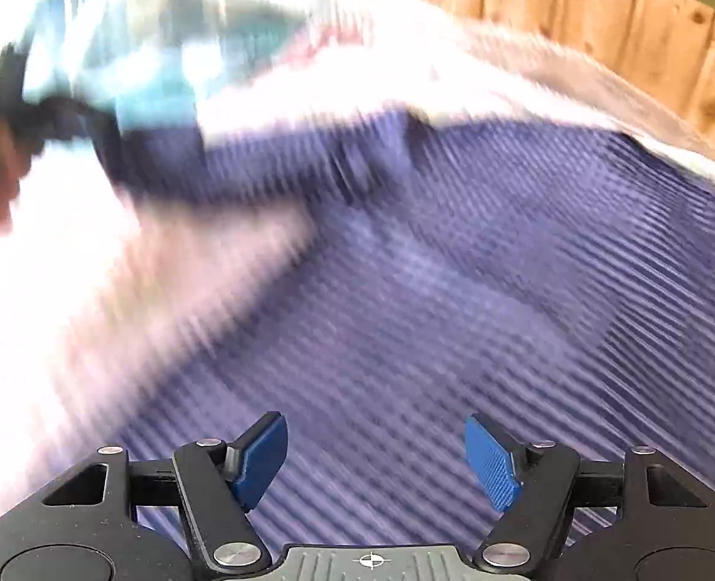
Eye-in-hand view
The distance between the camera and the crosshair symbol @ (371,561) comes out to 0.056 m.
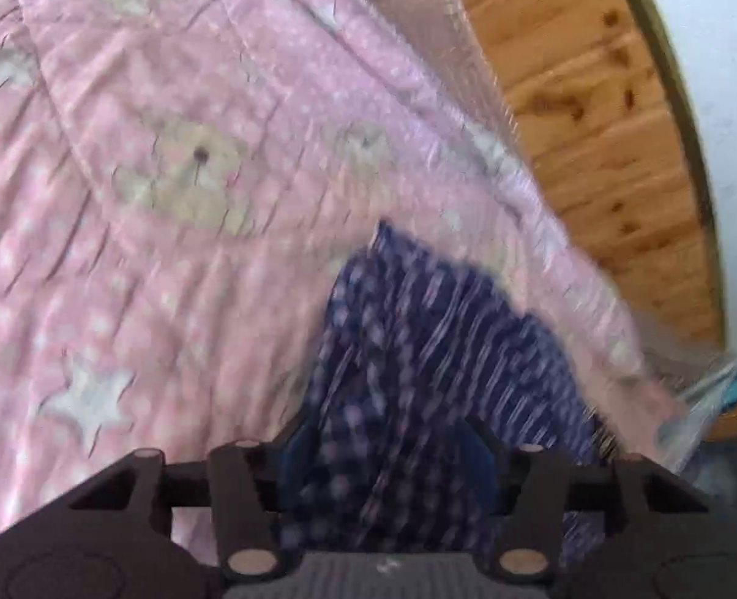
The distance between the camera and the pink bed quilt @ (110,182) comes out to 0.132 m.
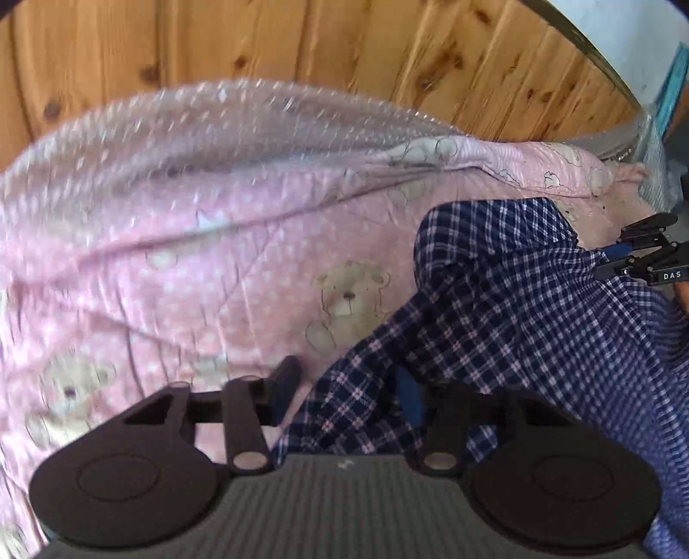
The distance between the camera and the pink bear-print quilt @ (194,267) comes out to 0.166 m.
